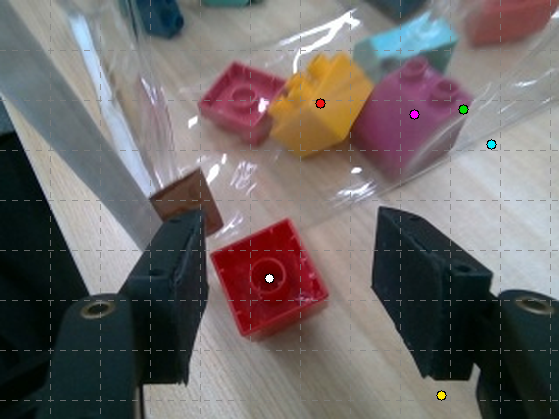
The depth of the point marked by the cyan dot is 16.7 centimeters.
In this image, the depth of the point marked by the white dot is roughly 13.7 centimeters.
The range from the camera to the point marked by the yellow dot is 12.9 centimeters.
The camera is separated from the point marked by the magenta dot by 14.3 centimeters.
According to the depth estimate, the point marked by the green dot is 14.1 centimeters from the camera.
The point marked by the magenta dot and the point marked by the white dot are 8.1 centimeters apart.
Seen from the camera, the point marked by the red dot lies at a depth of 14.4 centimeters.
